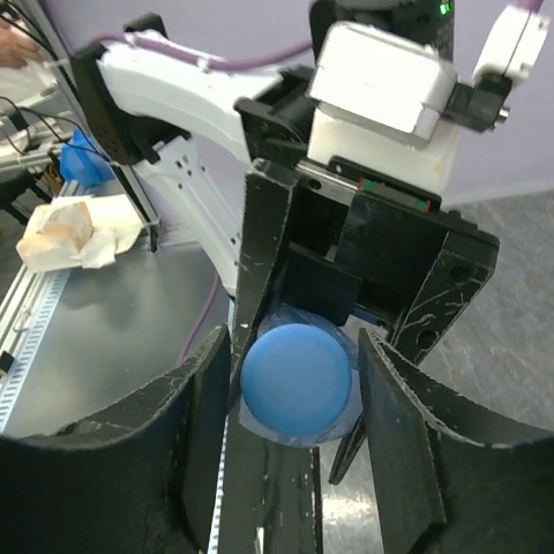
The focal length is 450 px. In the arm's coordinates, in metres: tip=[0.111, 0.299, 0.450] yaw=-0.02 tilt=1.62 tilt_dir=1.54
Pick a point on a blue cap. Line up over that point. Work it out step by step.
Blue cap: pixel (297, 375)
Where the gripper would land: (295, 340)
Error right in the picture ≈ 0.002 m
Error up in the picture ≈ -0.019 m
Picture right, in the arm's axes = (cos(yaw), sin(yaw)) = (cos(-0.02), sin(-0.02)) = (1.000, -0.020)
Picture up, in the arm's axes = (-sin(yaw), cos(yaw)) = (0.020, 1.000)
Move = error right × picture right + error up × picture up = 0.002 × (1.000, -0.020) + (-0.019) × (0.020, 1.000) = (0.002, -0.019) m
Goal = tip + move = (0.111, 0.299) + (0.002, -0.019) = (0.113, 0.280) m
Distance to move = √(0.002² + (-0.019)²) = 0.019 m
Already lined up (within 0.02 m)? 0.019 < 0.02, so yes
